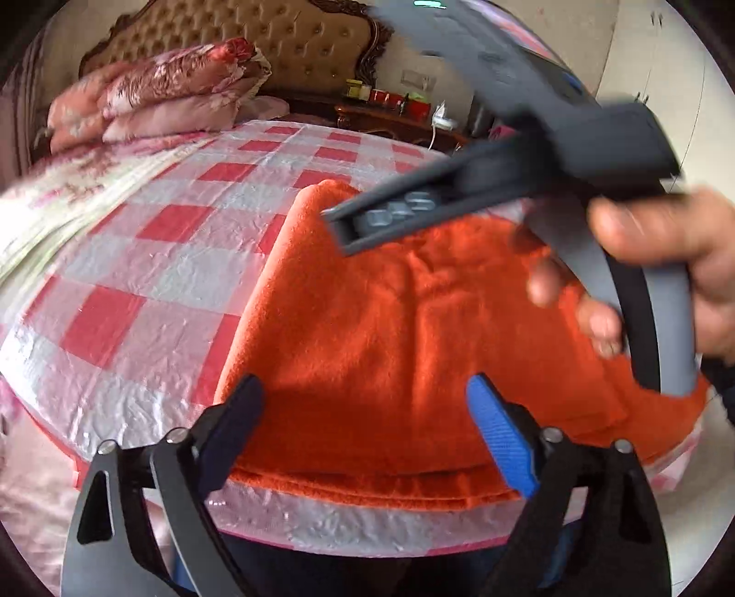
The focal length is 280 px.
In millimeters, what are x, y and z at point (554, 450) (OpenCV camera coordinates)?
(53, 42, 59)

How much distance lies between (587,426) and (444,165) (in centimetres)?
17.8

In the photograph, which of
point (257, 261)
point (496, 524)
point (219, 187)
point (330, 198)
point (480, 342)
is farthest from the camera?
point (219, 187)

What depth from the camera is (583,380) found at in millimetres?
156

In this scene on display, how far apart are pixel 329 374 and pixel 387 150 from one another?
42.6cm

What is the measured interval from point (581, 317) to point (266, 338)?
0.478ft

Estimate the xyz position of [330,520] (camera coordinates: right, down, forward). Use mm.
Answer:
(-15, 90, 90)

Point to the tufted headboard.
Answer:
(285,41)

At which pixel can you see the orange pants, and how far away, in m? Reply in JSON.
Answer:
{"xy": [391, 331], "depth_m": 0.151}

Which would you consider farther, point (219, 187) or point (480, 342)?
point (219, 187)

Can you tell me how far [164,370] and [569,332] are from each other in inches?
10.89

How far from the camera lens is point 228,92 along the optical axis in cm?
72.7

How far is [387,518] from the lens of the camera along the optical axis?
0.095 meters

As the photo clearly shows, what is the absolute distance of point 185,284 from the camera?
0.509 feet

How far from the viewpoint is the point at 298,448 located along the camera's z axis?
10.1 cm

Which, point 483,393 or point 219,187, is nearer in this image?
point 483,393

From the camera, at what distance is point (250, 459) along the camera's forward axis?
94 millimetres

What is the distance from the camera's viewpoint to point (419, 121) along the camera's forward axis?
94.8cm

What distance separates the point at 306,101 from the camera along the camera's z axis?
111.5cm
